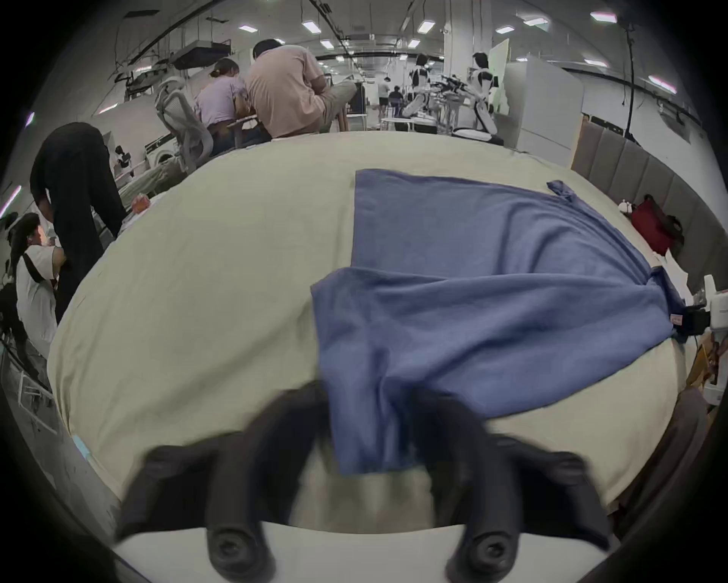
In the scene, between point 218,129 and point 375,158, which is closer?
point 375,158

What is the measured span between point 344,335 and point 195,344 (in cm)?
12.4

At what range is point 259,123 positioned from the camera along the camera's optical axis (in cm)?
103.8

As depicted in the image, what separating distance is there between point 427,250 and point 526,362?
131mm

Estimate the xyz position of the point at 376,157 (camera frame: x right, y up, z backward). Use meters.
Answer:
(0.026, 0.301, -0.422)

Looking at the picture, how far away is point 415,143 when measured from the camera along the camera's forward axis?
0.553 metres

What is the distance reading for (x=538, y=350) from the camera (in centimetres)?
13.8

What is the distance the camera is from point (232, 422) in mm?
99

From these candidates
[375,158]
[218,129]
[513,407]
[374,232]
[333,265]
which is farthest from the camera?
[218,129]

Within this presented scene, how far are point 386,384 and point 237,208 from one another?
0.337 meters

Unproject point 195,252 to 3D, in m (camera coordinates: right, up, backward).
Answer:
(-0.219, 0.051, -0.221)

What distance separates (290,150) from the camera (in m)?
0.562

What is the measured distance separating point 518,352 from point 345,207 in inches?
9.58

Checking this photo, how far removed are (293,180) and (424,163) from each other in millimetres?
269

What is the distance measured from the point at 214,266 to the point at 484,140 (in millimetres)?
3108

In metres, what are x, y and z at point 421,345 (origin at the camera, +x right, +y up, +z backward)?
(0.040, -0.038, -0.145)

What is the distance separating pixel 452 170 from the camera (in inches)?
14.50

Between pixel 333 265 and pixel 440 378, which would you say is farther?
pixel 333 265

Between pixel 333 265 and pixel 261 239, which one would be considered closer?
pixel 333 265

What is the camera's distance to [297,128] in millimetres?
956

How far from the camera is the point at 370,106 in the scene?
5.002 meters

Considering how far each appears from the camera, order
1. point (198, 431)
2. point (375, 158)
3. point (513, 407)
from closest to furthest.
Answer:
point (198, 431) < point (513, 407) < point (375, 158)

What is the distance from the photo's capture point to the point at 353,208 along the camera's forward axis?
9.97 inches
